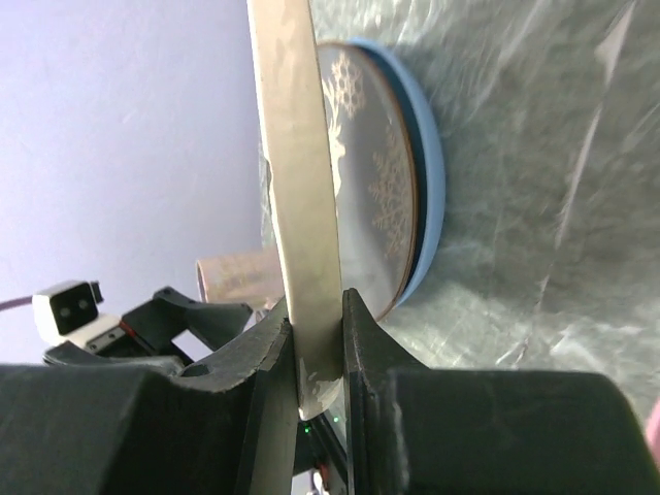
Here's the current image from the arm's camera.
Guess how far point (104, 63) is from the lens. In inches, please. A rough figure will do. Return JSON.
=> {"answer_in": 21}
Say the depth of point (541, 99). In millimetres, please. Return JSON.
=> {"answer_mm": 184}
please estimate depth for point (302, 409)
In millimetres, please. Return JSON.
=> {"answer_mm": 119}
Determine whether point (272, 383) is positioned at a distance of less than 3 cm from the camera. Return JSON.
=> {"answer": false}
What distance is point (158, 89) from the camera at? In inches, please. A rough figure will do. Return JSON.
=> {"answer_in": 22}
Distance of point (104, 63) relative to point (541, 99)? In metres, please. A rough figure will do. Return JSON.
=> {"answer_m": 0.55}
